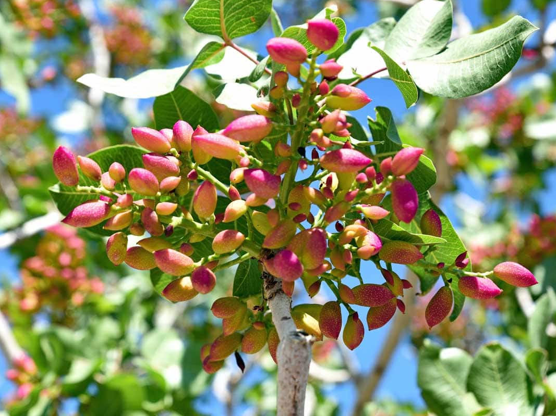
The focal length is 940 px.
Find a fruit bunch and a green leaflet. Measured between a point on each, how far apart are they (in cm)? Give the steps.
Fruit bunch: at (274, 210), depth ≈ 36.9 cm
Green leaflet: at (472, 61), depth ≈ 39.1 cm
Difference in the image plane ≈ 10.4 cm
Depth difference = 39.1 - 36.9 = 2.2 cm
Distance = √(difference in the image plane² + depth difference²) = √(10.4² + 2.2²) = 10.6 cm
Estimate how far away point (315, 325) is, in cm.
37.9
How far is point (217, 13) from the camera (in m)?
0.424
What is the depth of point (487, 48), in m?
0.387
